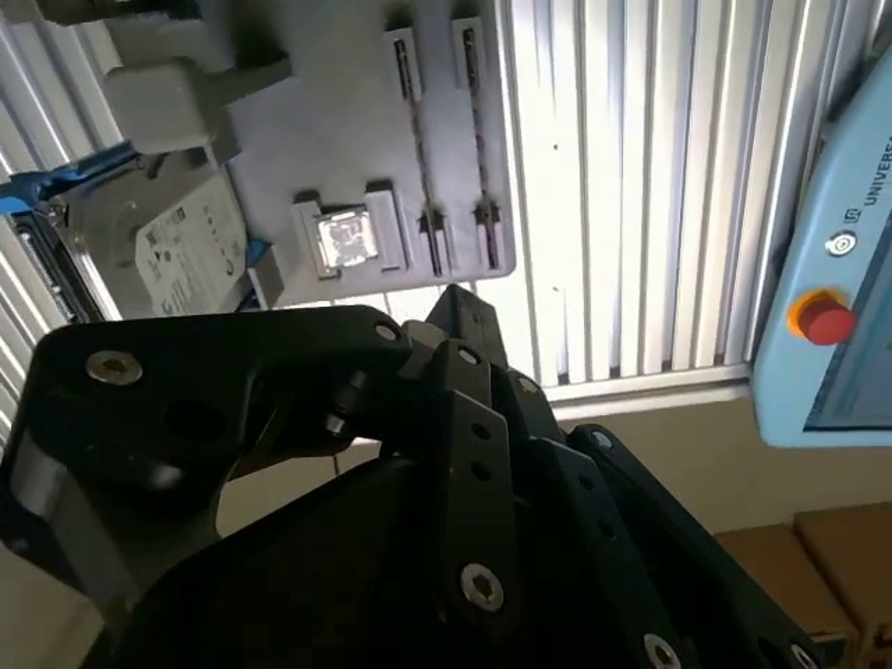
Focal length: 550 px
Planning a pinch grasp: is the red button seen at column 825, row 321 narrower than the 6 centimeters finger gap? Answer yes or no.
Yes

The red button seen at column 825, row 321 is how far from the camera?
About 34.6 centimeters

